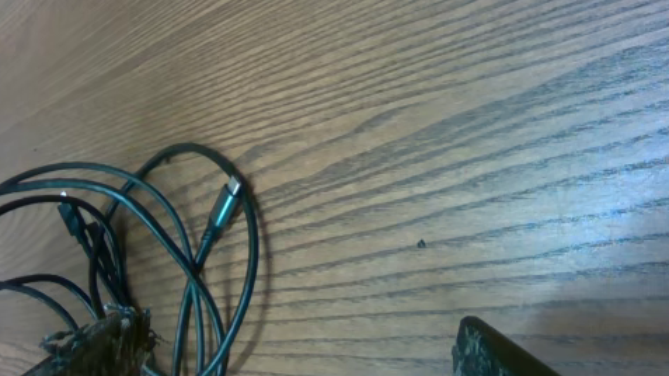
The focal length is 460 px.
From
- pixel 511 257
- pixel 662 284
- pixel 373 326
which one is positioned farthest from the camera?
pixel 373 326

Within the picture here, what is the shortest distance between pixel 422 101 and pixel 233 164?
0.366 feet

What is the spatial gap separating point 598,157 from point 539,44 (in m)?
0.045

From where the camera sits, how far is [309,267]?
211mm

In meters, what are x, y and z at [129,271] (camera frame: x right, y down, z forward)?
(-0.136, 0.055, 0.294)

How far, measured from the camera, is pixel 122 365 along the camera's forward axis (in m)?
0.080

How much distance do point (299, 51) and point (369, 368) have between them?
0.152 metres

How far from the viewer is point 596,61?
154 mm

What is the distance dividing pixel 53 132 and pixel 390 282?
35.0cm

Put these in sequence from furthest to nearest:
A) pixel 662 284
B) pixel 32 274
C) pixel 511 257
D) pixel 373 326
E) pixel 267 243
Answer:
1. pixel 32 274
2. pixel 267 243
3. pixel 373 326
4. pixel 511 257
5. pixel 662 284

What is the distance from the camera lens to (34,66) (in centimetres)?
43.3

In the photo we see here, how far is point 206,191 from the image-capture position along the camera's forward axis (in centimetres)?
25.8

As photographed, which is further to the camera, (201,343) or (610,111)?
(201,343)

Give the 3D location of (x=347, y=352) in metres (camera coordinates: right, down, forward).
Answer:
(0.005, 0.070, 0.195)

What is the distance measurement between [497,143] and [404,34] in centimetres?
6.3

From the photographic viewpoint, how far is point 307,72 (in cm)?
22.4

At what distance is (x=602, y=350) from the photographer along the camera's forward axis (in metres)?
0.145

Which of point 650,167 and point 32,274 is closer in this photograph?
point 650,167

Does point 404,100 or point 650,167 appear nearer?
point 650,167

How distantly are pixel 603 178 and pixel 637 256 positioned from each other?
0.025 metres

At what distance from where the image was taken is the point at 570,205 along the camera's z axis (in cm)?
15.4

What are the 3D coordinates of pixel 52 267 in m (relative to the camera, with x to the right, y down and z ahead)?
(-0.231, 0.065, 0.358)

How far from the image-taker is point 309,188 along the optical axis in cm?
21.6
